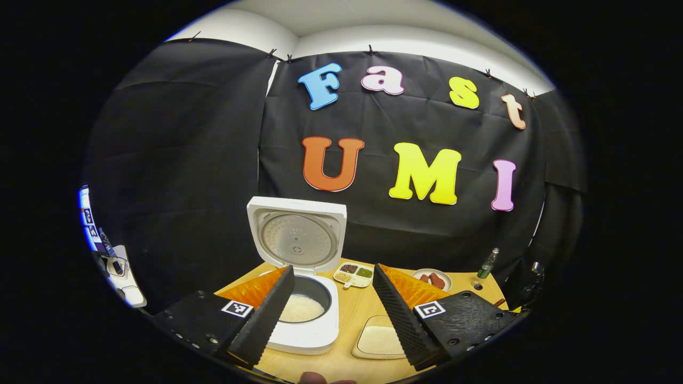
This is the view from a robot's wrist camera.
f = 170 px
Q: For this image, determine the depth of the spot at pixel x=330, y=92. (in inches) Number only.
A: 29.1
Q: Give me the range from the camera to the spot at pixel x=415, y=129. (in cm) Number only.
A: 68.2
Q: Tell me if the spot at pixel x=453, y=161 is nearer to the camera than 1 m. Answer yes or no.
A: Yes.
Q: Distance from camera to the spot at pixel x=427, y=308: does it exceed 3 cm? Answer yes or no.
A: Yes.
